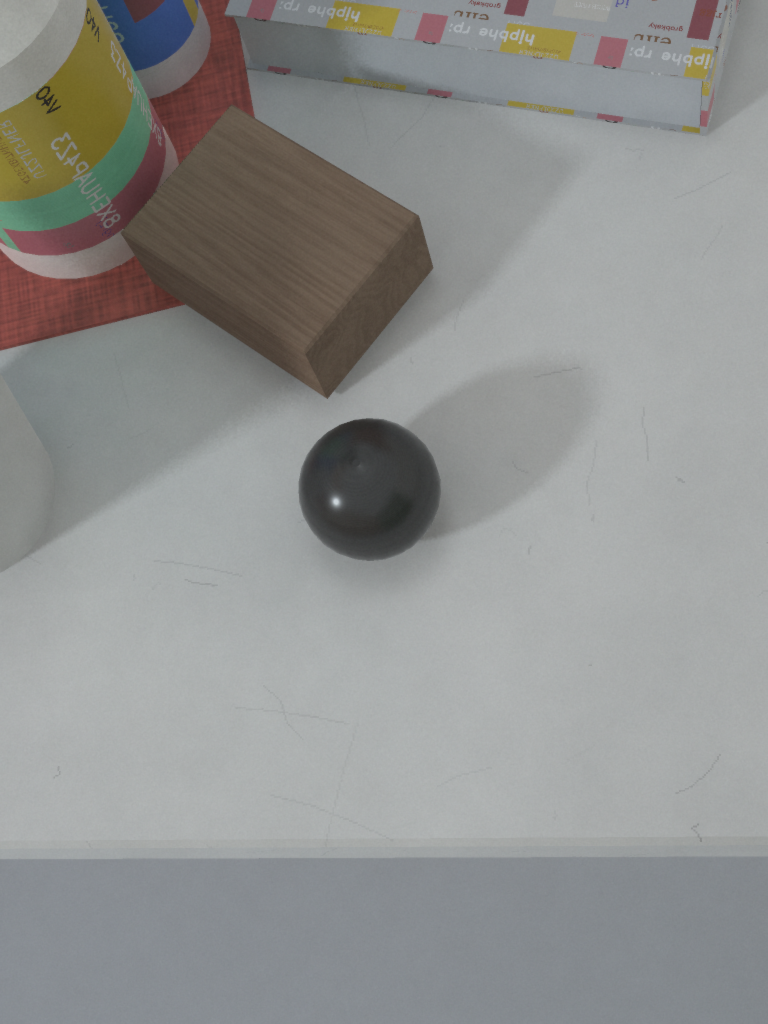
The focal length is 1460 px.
the block at pixel (280,249) camera depth: 423 mm
the block at pixel (280,249) to point (675,260) straight line: 118 mm
the ball at pixel (369,489) depth (from camera): 388 mm
point (694,828) distance to camera: 381 mm
point (675,260) depth (from camera): 438 mm
closer to camera (point (24,1023) vs point (320,271)): point (320,271)
